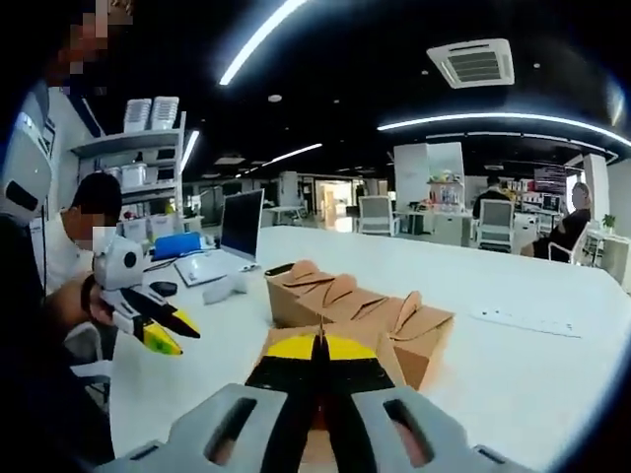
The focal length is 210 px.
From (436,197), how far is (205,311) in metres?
3.901

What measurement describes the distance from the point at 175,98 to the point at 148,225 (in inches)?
54.97

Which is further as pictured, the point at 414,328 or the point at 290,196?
the point at 290,196

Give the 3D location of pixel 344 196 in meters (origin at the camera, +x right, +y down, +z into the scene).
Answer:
(0.608, -0.989, 4.889)

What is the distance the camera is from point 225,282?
18.06 inches

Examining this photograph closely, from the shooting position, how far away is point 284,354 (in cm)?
8.0

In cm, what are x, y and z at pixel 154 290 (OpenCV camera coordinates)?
(-43.9, 14.0, 41.3)

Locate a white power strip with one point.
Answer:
[518, 320]

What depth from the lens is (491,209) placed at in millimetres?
1719

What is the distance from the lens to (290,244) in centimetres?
103.4

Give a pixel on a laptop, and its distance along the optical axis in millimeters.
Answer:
(242, 225), 738 millimeters

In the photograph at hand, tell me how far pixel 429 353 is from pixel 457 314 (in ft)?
0.802

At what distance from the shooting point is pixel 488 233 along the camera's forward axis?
1.777 meters

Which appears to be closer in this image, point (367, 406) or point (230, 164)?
point (367, 406)

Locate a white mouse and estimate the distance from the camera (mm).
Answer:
[225, 287], 451 mm

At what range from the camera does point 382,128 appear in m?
3.664

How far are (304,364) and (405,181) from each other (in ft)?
15.948

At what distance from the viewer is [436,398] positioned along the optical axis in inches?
6.19

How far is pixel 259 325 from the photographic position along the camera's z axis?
13.57 inches

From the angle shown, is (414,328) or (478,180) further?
(478,180)
